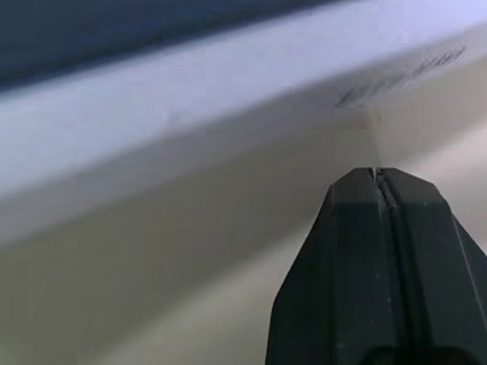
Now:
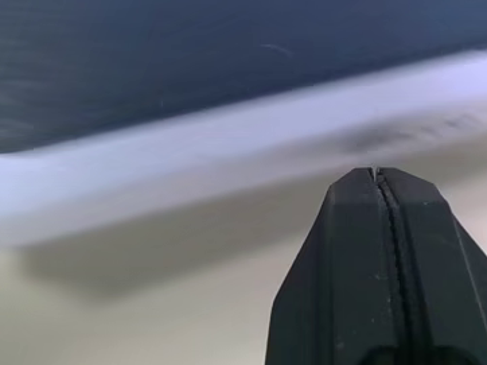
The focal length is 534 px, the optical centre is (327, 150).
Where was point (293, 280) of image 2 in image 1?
on the gripper
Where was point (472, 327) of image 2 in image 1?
on the gripper
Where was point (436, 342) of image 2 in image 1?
on the gripper
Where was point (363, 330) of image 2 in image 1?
on the gripper
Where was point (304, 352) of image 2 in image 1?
on the gripper
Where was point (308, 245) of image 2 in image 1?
on the gripper
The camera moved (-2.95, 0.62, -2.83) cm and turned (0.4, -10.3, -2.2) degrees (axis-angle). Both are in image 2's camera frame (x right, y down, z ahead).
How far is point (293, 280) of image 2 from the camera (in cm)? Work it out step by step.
Match in image 1: it moves with the camera, so can't triangulate
Depth ≈ 6.9 cm
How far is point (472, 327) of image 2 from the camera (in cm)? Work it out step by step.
Match in image 1: it moves with the camera, so can't triangulate
Depth ≈ 6.0 cm
